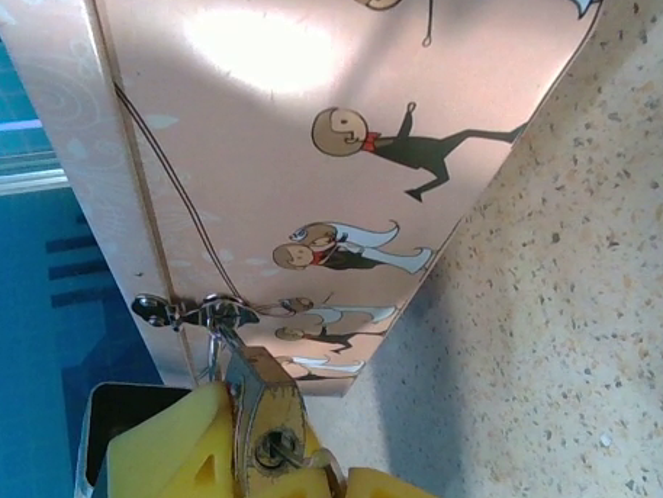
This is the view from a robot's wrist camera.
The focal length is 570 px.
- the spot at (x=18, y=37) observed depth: 8.0 centimetres
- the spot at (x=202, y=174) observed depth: 11.0 centimetres
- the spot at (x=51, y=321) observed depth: 76.6 centimetres
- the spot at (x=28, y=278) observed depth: 78.9 centimetres
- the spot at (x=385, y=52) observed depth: 8.6 centimetres
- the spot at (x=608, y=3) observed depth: 14.3 centimetres
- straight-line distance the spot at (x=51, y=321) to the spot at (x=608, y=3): 78.4 centimetres
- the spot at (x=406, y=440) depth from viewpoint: 34.0 centimetres
